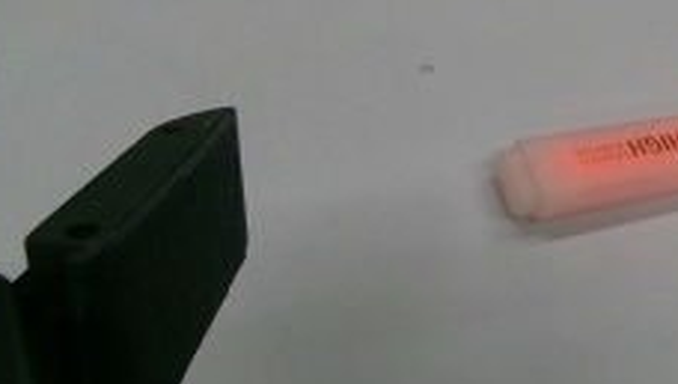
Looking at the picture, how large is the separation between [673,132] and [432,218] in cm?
7.9

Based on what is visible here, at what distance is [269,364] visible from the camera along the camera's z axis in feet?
0.557

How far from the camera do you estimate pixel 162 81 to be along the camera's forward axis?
0.714 ft

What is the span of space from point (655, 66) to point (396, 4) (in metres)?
0.098

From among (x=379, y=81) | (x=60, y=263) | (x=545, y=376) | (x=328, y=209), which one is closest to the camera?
(x=60, y=263)

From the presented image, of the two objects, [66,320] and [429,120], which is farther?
[429,120]

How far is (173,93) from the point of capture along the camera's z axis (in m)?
0.215

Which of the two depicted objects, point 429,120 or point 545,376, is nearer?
point 545,376

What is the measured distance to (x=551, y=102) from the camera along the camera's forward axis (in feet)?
0.687

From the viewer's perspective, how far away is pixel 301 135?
0.205 m

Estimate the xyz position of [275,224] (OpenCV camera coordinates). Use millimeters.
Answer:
(-17, 9, 190)

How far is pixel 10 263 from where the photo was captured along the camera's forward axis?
18.6cm

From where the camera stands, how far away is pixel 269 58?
0.222 m

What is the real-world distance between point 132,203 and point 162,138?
0.059 ft

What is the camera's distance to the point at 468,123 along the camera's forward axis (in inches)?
8.11

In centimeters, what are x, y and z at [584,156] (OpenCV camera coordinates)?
(7.2, -1.0, 18.1)

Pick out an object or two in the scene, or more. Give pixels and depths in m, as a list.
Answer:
- highlighter [670, 156]: 0.181 m
